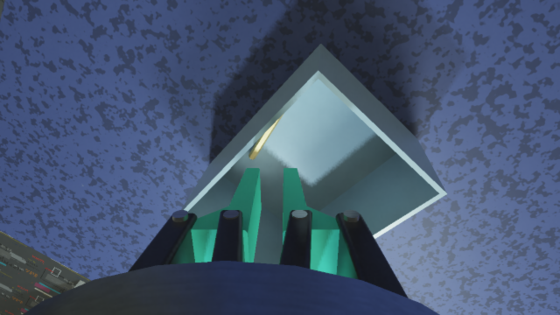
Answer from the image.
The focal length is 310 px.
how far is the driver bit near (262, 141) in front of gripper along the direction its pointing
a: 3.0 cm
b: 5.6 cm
b
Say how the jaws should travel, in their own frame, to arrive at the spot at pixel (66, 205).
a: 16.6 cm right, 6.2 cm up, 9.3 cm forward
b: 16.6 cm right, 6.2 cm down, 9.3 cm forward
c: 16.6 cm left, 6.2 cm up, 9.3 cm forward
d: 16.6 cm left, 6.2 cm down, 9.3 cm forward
d
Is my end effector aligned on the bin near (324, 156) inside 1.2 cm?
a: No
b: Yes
a
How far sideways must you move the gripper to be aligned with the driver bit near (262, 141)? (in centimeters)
0.8 cm left
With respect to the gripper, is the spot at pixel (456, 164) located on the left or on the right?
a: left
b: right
b
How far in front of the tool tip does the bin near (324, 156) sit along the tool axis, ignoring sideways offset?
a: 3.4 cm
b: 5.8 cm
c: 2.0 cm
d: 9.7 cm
b
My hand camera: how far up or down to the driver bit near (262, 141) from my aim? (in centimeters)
0.4 cm up
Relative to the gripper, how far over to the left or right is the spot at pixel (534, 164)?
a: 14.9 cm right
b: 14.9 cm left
a
